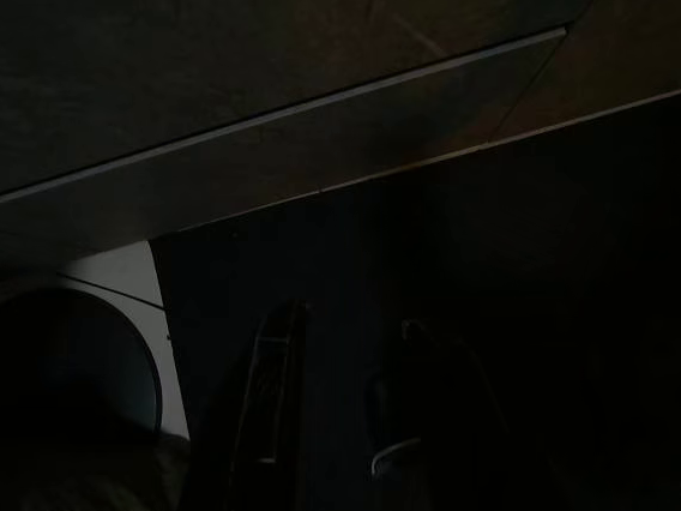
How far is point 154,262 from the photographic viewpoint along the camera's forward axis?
68.1 cm

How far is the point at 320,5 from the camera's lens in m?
0.241

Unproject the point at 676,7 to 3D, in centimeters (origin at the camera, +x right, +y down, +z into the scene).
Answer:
(24.6, -18.1, 35.8)

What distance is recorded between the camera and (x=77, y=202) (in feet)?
1.326

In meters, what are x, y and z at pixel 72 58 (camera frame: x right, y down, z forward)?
(-0.128, -0.094, 0.226)

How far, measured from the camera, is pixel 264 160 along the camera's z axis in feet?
1.454

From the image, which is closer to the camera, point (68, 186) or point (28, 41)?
point (28, 41)

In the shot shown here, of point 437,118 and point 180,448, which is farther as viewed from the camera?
point 180,448

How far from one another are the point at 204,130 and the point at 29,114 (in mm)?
113

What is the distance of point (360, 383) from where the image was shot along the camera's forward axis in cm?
65.2

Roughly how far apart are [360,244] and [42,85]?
1.495ft

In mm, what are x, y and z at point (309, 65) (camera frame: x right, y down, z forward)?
(-19, -117, 295)

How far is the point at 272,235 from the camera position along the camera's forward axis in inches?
26.18

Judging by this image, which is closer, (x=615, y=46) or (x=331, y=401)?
(x=615, y=46)

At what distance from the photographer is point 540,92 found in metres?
0.464

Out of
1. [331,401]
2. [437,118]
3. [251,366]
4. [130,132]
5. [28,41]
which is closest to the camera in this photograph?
[251,366]

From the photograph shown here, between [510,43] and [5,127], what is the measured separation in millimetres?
331

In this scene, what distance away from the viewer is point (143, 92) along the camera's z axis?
272mm

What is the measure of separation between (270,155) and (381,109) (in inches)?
4.23

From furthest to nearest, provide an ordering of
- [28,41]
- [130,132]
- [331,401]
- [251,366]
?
[331,401], [130,132], [28,41], [251,366]

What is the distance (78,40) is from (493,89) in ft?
1.065

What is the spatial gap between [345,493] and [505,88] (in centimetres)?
53.6

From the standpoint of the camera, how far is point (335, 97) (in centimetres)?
35.0
